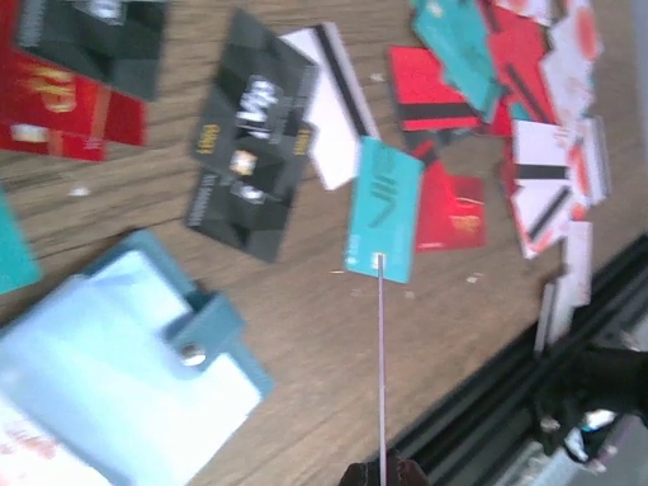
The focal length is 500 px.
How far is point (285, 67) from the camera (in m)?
0.271
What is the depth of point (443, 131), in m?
0.361
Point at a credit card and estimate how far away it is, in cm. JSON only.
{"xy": [109, 41], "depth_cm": 21.1}
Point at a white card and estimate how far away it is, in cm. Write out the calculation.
Pixel: (340, 114)
Edges: (310, 28), (354, 176)
Apparent span = √((354 − 310)² + (176 − 28)²) = 154 px
Real span ≈ 8.6 cm
Depth = focal length × real span / apparent span = 500 × 8.6 / 154 = 27.9 cm
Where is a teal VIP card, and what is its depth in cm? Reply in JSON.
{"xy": [388, 184], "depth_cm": 32.6}
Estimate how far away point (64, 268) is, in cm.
20.5
